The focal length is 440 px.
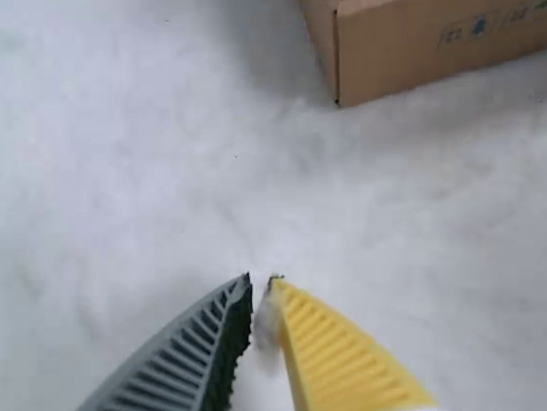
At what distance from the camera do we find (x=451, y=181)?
179 mm

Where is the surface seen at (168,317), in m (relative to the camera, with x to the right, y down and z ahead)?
(-0.041, 0.044, 0.177)

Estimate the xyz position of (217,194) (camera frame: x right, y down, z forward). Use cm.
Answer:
(-2.4, -0.5, 19.1)

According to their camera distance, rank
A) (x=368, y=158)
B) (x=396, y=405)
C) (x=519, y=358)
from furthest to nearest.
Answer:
(x=368, y=158), (x=519, y=358), (x=396, y=405)

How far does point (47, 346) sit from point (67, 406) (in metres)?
0.025

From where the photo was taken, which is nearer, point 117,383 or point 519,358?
point 117,383

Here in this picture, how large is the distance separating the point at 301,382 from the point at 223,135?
0.130 metres

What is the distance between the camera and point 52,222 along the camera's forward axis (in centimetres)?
19.8

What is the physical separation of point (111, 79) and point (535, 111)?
7.59 inches

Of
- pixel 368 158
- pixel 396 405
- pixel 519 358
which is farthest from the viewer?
pixel 368 158

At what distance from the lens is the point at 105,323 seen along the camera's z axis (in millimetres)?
180

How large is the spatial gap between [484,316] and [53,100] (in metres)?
0.214

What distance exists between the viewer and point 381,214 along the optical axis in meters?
0.178

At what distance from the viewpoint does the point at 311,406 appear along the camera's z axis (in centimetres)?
8.6

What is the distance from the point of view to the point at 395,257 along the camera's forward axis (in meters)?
0.172

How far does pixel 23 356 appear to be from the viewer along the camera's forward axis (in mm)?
181

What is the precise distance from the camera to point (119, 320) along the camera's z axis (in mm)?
179

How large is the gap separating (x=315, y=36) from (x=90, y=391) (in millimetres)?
170

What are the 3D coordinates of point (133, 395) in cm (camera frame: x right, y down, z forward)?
(-2.5, 3.5, 8.2)

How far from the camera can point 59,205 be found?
0.658 feet

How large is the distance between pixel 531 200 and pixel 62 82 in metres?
0.219

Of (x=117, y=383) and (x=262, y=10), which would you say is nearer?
(x=117, y=383)

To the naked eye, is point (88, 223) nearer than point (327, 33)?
No
